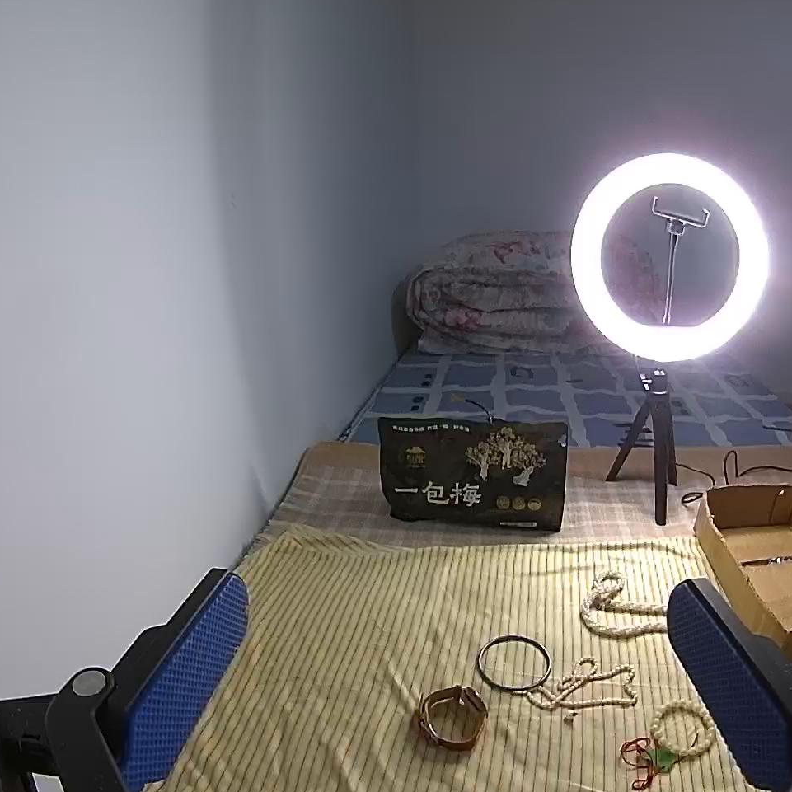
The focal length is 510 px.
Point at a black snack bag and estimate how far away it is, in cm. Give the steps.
Position in the image: (443, 468)
Edge pixels: (380, 470), (564, 476)
Span in the image = sqrt((564 - 380)**2 + (476 - 470)**2) = 184 px
Real span ~ 23.8 cm
Depth = focal length * real span / span in the image = 510 * 23.8 / 184 = 66.0 cm
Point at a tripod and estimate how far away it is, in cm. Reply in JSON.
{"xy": [654, 405], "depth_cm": 65.0}
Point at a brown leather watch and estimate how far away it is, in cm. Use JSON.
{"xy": [452, 695], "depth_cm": 41.1}
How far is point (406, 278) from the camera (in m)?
1.518
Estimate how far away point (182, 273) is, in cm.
48.3
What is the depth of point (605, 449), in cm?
85.4
